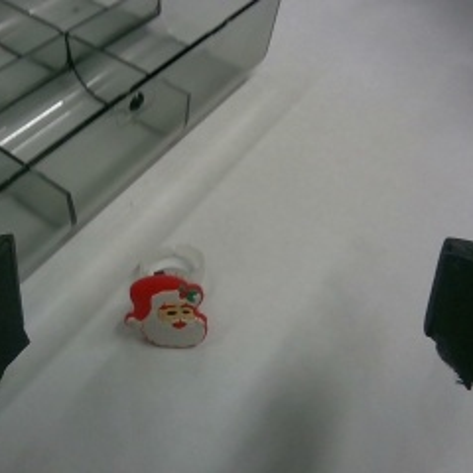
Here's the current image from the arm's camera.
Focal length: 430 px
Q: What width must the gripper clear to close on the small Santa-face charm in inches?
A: approximately 0.8 inches
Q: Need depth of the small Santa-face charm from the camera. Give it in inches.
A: approximately 4.6 inches
